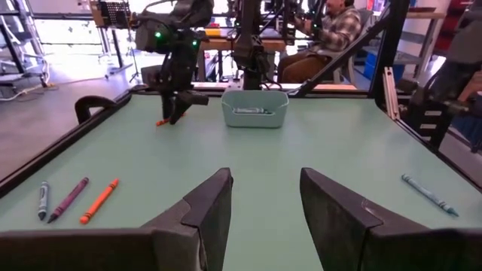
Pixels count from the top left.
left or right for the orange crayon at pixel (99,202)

left

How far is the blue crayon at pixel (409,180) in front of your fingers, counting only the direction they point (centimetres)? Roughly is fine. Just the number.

25

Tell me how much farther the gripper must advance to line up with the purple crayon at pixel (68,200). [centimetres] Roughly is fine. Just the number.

18

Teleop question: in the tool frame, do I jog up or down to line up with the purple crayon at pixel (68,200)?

down

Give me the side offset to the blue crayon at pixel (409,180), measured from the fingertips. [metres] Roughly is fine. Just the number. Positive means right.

0.26

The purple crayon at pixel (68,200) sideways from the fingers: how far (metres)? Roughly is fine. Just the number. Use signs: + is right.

-0.25

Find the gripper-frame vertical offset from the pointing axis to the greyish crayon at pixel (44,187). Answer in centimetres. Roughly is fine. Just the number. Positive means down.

13

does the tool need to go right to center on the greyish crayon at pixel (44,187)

no

